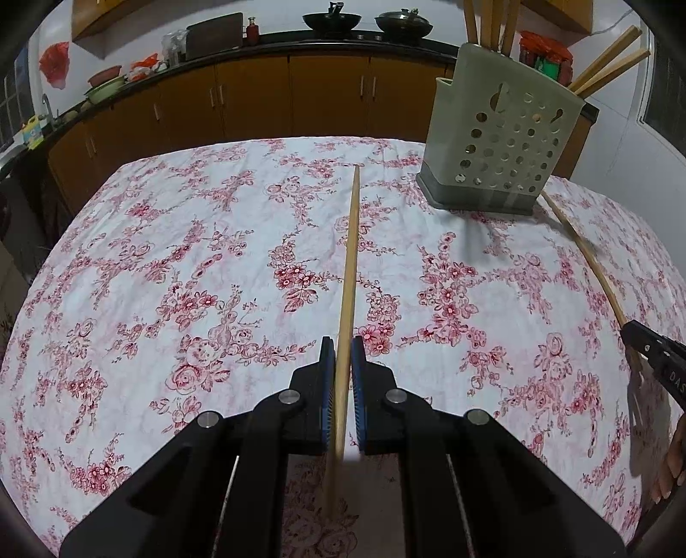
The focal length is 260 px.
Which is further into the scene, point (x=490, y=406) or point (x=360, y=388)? Point (x=490, y=406).
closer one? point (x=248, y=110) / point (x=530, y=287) Point (x=530, y=287).
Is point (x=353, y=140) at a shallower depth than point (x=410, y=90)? Yes.
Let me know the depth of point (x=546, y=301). Approximately 15.4 centimeters.
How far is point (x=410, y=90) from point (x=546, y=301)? Approximately 130.1 centimeters.
